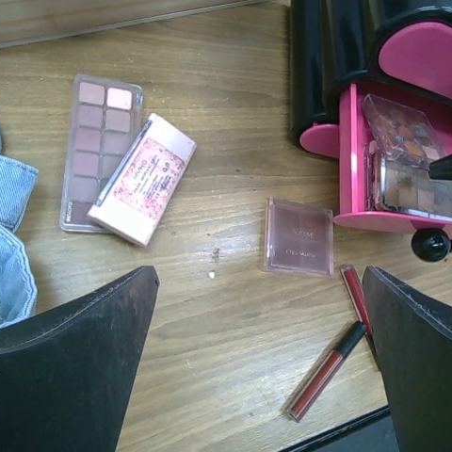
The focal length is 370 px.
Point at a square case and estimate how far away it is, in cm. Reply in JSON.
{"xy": [298, 234], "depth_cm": 34.0}
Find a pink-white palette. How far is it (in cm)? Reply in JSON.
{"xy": [145, 178], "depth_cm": 28.2}
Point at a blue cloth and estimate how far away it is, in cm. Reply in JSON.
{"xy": [0, 234], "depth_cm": 20.5}
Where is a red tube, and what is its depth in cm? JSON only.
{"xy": [326, 372], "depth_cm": 31.2}
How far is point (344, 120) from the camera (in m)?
0.29
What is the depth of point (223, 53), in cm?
37.3
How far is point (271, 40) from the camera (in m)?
0.41
